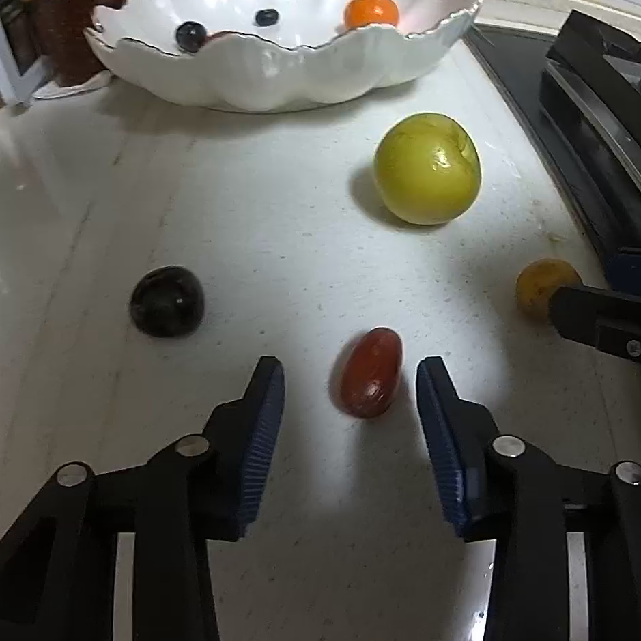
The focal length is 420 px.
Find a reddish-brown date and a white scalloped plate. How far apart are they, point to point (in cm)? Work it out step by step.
Reddish-brown date: pixel (371, 371), depth ~ 13.1 cm
White scalloped plate: pixel (299, 63), depth ~ 18.4 cm
Offset in the image plane ~ 13.3 cm
Depth offset = 18.4 - 13.1 = 5.3 cm
Straight-line distance = sqrt(offset in the image plane**2 + depth offset**2) = sqrt(13.3**2 + 5.3**2) = 14.3 cm
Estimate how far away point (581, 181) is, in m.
0.211
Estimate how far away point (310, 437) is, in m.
0.130
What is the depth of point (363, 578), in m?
0.100
